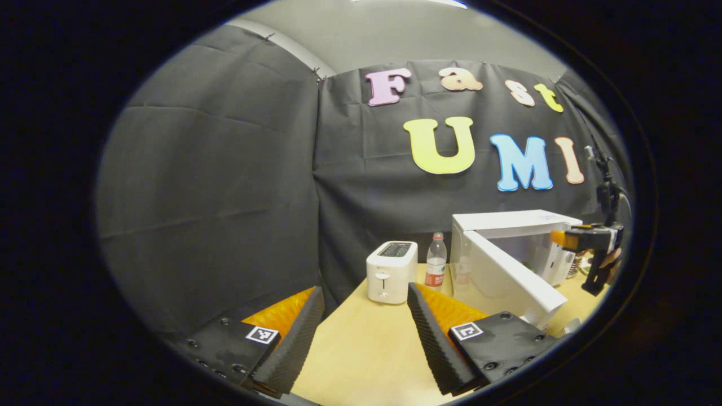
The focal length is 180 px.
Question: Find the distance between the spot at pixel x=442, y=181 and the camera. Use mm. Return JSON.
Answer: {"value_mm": 755}

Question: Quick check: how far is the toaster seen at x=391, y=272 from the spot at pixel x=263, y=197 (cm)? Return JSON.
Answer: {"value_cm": 56.5}

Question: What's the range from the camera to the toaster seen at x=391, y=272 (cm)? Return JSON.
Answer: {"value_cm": 46.5}

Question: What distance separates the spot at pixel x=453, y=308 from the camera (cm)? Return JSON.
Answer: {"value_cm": 8.9}

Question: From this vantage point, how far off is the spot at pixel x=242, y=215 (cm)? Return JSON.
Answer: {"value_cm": 55.8}

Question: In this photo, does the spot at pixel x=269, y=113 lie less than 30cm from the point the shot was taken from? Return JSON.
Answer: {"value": false}

